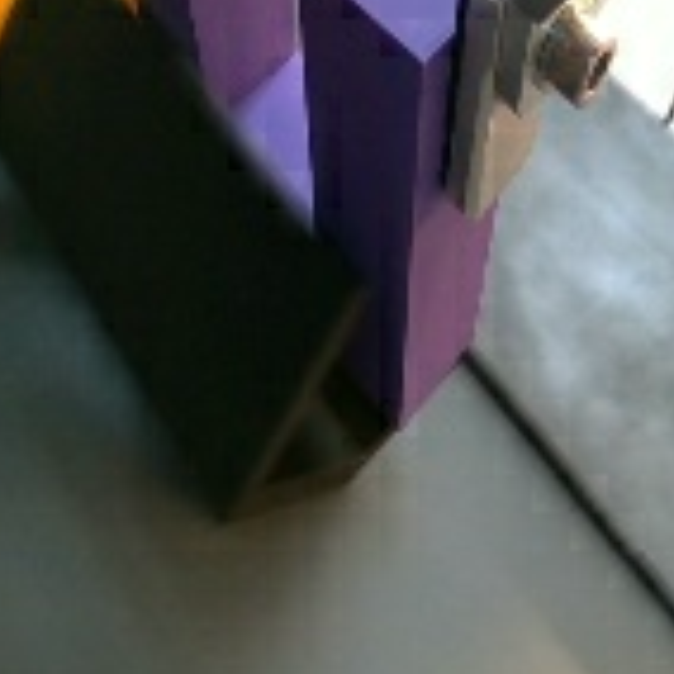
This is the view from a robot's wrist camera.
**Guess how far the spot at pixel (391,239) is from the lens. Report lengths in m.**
That's 0.143 meters.

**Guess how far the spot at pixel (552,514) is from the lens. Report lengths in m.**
That's 0.316 meters.

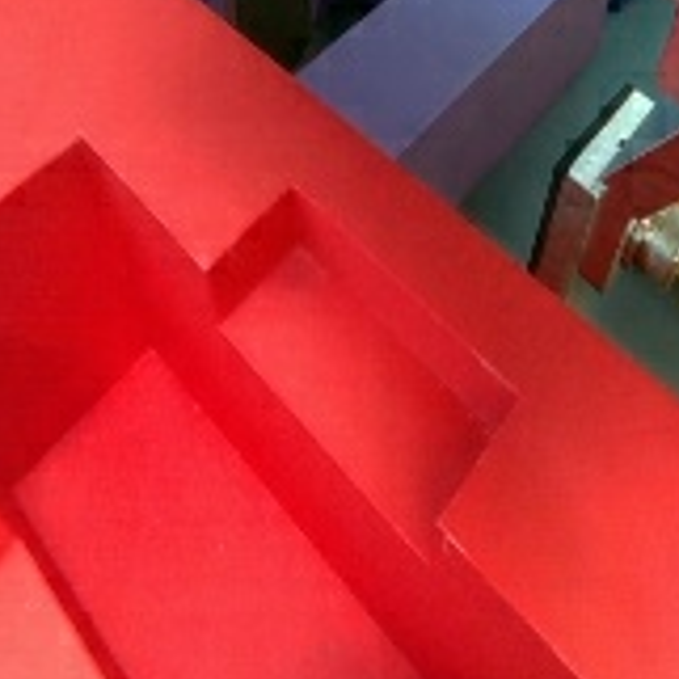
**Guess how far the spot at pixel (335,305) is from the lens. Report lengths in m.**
That's 0.101 meters.

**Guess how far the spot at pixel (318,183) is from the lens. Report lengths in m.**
That's 0.099 meters.

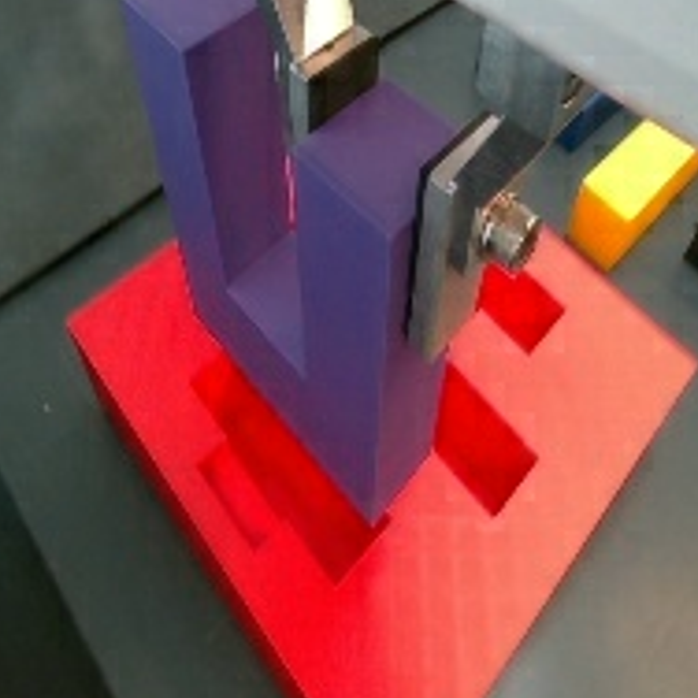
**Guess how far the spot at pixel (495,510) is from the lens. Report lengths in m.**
That's 0.301 meters.

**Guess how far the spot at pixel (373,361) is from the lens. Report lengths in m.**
That's 0.146 meters.

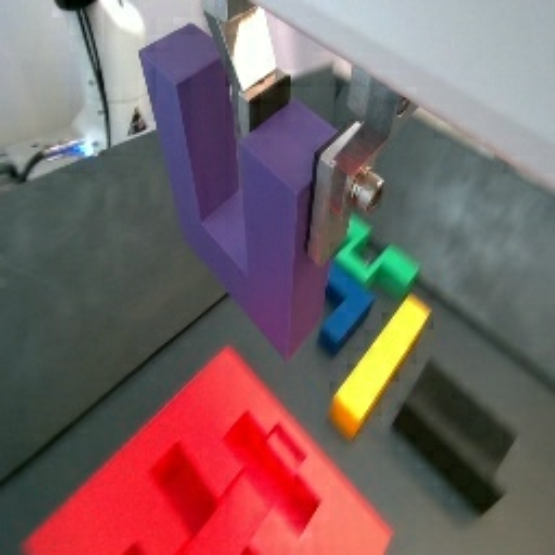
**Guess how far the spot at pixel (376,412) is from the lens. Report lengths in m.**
That's 0.452 meters.

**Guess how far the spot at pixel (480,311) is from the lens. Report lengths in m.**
That's 0.562 meters.

